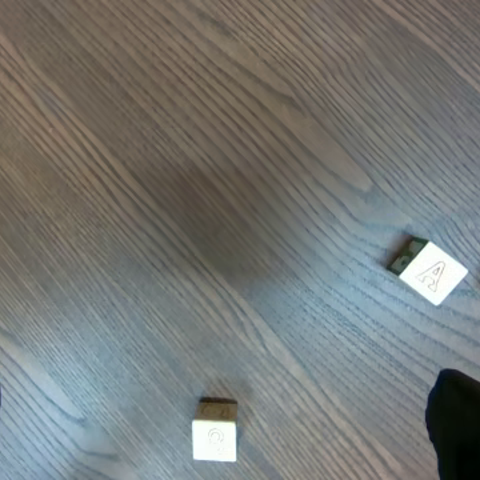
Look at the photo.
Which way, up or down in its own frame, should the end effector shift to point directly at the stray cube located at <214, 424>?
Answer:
Down
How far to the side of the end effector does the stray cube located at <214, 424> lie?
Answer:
Right 1.3 cm
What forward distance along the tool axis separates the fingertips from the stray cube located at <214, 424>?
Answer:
Roughly 14.3 cm
